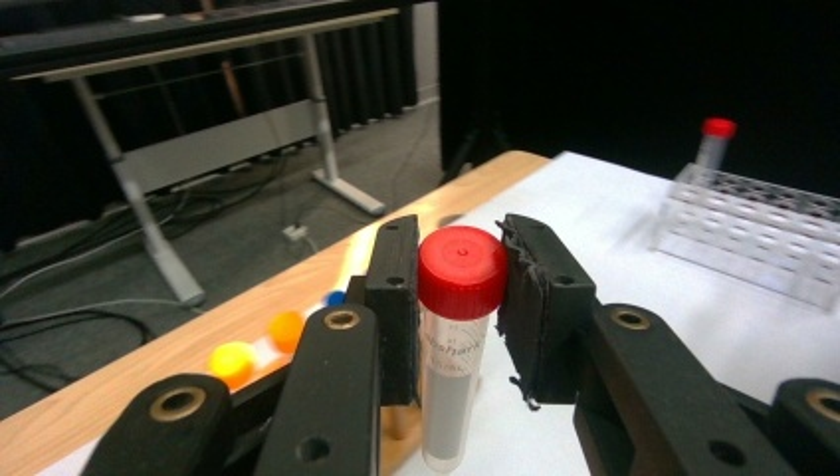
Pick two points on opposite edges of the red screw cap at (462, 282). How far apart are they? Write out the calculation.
Actual span ≈ 1.9 cm
Edge pixels: (462, 227), (462, 318)
Span in the image = 318 − 227 = 91 px
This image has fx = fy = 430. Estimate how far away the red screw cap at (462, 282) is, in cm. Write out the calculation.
Depth = focal length × actual span ÷ span in the image = 430 × 1.9 ÷ 91 = 9.0 cm
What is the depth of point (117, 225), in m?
1.79
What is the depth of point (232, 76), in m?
1.89
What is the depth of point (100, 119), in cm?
127.5
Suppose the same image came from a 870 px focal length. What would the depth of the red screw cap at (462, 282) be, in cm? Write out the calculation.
Depth = focal length × actual span ÷ span in the image = 870 × 1.9 ÷ 91 = 18.2 cm
